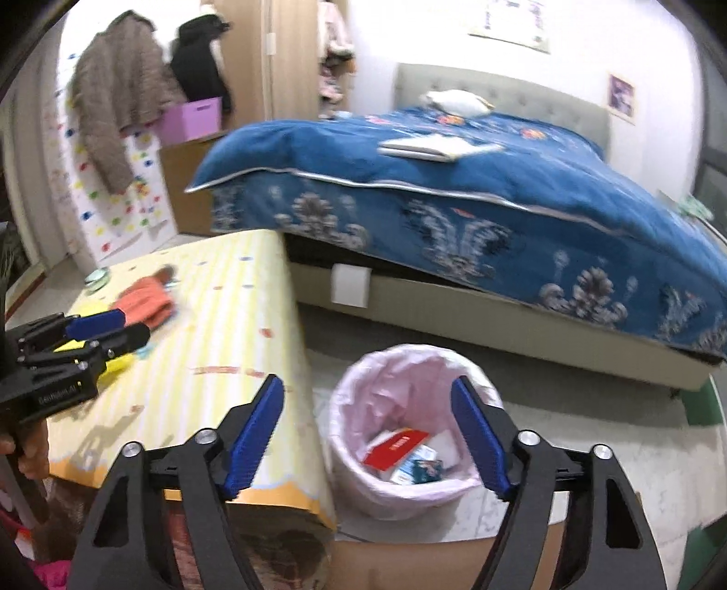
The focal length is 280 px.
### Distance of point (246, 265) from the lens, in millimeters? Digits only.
428

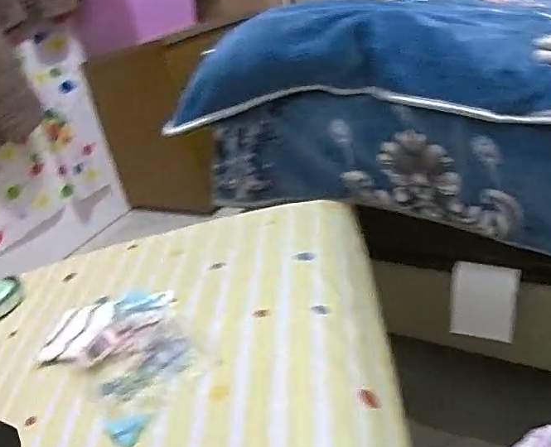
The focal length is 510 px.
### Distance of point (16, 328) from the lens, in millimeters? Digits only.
483

